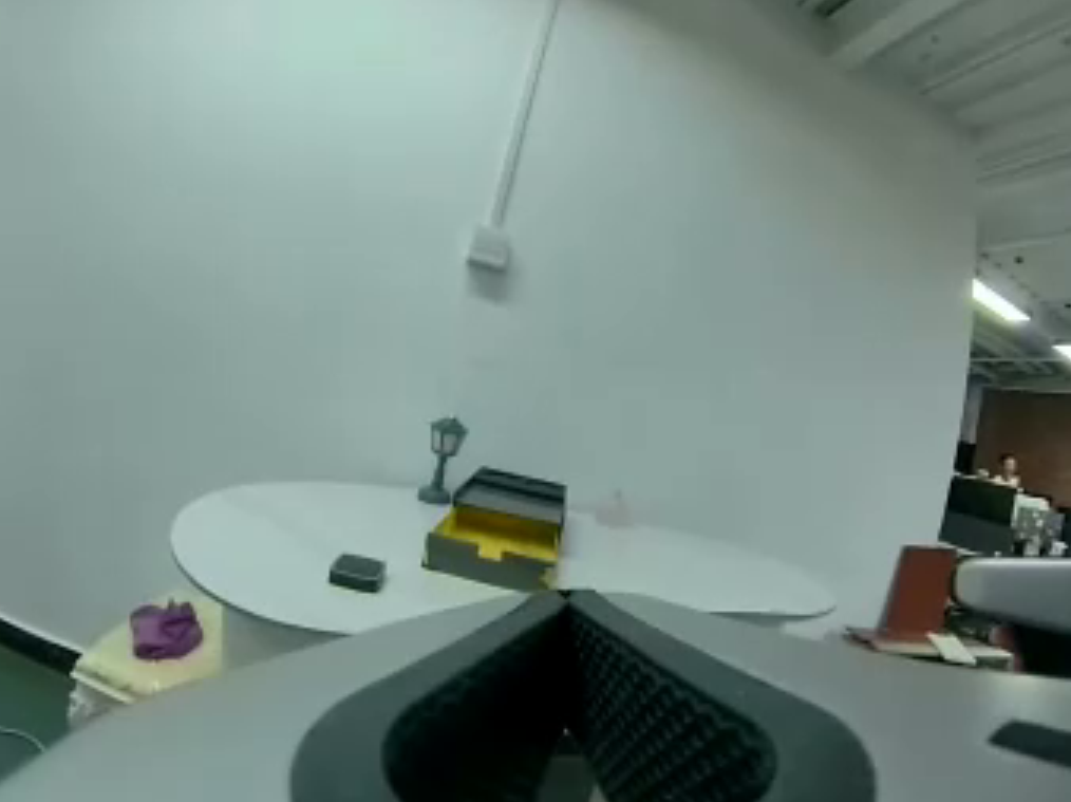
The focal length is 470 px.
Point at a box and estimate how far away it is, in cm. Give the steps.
Position in the image: (505, 527)
Edge pixels: (447, 516), (559, 542)
Size in the image = √((559 − 447)² + (542 − 516)²) = 115 px
Actual size ≈ 20.5 cm
Distance from the camera = focal length × actual size ÷ size in the image = 470 × 20.5 ÷ 115 = 83.8 cm
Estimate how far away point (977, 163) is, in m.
1.79
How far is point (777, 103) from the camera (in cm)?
138.5
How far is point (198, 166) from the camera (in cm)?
93.0
